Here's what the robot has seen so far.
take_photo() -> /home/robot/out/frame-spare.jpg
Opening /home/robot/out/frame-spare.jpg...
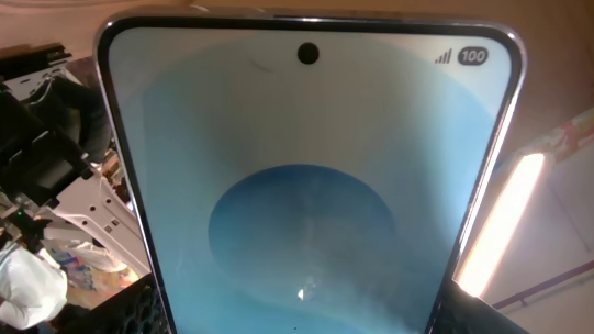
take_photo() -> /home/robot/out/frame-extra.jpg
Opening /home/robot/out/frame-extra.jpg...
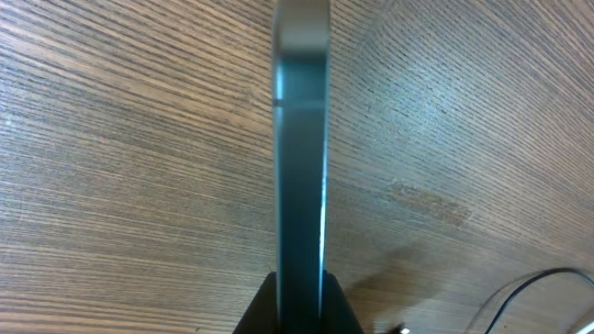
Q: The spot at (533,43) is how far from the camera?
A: about 187 millimeters
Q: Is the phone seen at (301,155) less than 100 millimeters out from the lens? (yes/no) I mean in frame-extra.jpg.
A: yes
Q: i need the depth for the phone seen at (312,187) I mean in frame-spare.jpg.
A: about 73 millimeters
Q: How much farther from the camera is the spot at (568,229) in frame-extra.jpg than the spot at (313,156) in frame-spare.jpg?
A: 245 millimeters
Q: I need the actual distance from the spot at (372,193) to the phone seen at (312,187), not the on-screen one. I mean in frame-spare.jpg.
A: about 13 millimeters
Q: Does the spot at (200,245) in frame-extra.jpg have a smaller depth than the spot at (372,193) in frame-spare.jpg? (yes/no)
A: no
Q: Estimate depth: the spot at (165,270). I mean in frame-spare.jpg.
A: about 85 millimeters
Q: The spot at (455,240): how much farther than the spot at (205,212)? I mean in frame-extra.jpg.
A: about 83 millimeters
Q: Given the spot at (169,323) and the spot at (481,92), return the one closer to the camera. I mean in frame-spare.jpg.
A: the spot at (481,92)
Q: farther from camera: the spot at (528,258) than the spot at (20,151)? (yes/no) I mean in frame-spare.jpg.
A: yes
